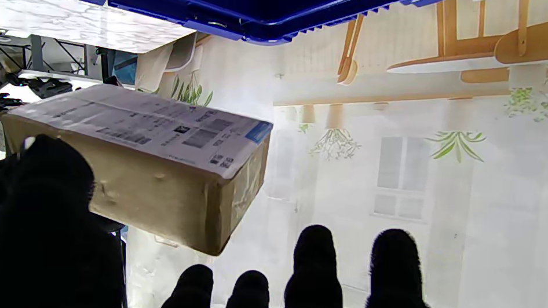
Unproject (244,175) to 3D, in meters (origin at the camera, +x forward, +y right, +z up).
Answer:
(0.165, -0.016, -0.011)

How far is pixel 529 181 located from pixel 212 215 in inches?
21.68

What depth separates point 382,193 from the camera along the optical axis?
61.9 cm

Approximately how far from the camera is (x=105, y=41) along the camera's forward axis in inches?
33.03

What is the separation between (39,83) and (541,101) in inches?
71.64

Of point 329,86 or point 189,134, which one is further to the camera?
point 329,86

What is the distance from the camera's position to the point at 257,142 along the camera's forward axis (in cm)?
17.9

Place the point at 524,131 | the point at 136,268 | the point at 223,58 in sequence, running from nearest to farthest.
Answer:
1. the point at 524,131
2. the point at 223,58
3. the point at 136,268

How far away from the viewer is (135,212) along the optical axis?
0.156 metres

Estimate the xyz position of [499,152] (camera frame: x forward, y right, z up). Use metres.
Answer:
(0.540, 0.348, 0.000)

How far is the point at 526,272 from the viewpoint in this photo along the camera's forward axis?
0.499 meters

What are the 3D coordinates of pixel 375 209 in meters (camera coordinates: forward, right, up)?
(0.621, 0.188, -0.107)

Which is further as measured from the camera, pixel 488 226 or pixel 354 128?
pixel 354 128

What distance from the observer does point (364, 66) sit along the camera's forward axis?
64.4cm

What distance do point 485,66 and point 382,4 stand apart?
0.389 meters

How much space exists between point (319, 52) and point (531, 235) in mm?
460

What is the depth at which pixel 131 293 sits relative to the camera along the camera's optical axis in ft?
3.257

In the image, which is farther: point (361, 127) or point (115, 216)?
point (361, 127)

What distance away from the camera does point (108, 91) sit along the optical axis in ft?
0.660

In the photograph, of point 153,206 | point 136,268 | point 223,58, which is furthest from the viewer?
point 136,268

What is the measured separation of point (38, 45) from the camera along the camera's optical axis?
2.349 metres

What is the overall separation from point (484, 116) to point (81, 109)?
590 millimetres

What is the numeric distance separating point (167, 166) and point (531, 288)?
583 mm
